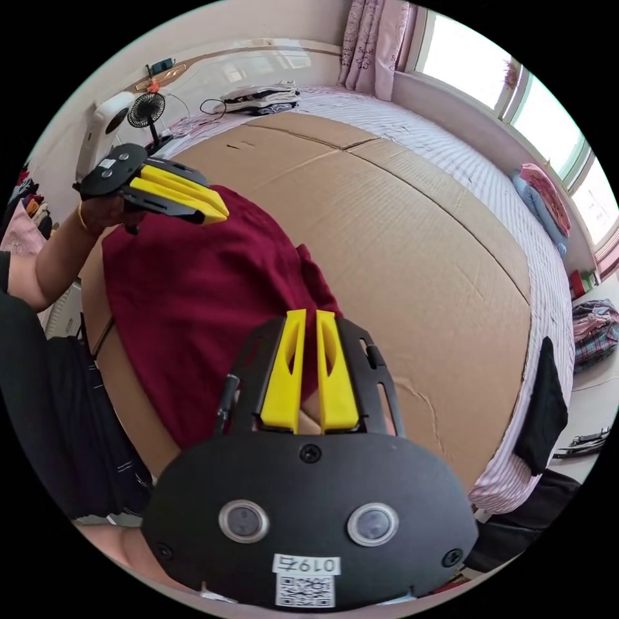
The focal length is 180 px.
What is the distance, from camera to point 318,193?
0.43m

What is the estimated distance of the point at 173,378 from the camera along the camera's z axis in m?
0.28

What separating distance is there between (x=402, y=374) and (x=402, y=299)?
0.506ft

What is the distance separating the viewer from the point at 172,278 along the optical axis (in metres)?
0.32

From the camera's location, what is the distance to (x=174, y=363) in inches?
11.09

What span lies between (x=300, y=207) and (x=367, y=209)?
178 mm

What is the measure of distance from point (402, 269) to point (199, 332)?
44.2cm

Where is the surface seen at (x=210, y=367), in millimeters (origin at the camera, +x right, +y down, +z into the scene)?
(-167, 84, 277)

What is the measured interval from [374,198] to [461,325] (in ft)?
1.37

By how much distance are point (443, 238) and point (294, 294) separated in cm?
47.3

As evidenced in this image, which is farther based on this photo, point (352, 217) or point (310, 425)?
point (352, 217)

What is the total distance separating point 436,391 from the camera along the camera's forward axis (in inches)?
11.64

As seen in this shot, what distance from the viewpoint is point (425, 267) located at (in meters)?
0.37

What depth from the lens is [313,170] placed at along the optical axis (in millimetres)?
467

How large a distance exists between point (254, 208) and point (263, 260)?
166 millimetres

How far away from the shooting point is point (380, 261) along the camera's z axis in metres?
0.37

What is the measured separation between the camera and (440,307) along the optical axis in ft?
1.14

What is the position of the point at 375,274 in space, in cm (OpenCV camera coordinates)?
(14.5, -9.5, 36.0)

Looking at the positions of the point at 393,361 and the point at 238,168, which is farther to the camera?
the point at 238,168

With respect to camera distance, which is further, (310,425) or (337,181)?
(337,181)

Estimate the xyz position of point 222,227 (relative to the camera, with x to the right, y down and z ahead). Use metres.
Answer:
(-0.196, -0.209, 0.356)
